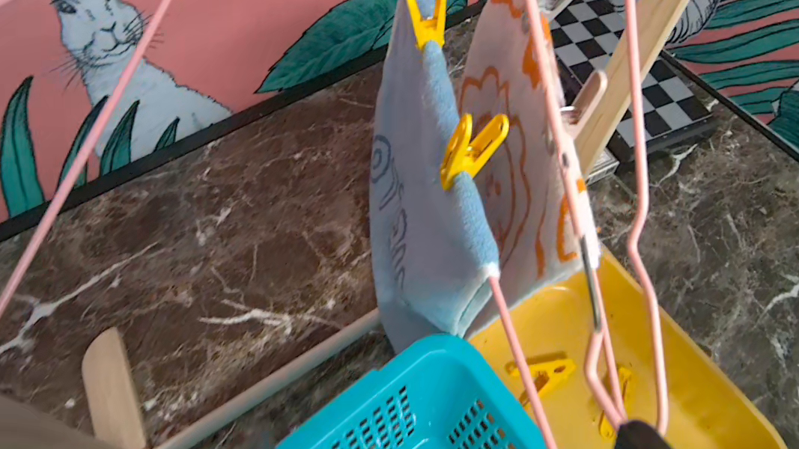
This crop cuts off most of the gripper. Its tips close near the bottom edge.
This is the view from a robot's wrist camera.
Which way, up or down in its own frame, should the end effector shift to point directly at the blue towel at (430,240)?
Down.

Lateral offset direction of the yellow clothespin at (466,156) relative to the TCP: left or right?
Right.

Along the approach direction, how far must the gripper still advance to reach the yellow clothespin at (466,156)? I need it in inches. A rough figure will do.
7 inches.

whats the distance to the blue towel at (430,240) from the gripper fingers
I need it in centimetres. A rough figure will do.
21 centimetres.

